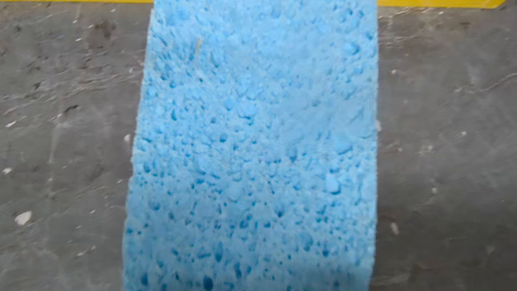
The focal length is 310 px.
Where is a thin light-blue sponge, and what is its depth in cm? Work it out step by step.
Location: (254, 150)
Edges: (129, 193), (376, 200)
Size in the image = √((376 - 129)² + (200 - 193)²) = 247 px
True size ≈ 6.9 cm
Depth = focal length × true size / size in the image = 310 × 6.9 / 247 = 8.7 cm
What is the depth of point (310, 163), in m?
0.087
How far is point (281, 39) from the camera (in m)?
0.096
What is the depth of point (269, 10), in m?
0.098
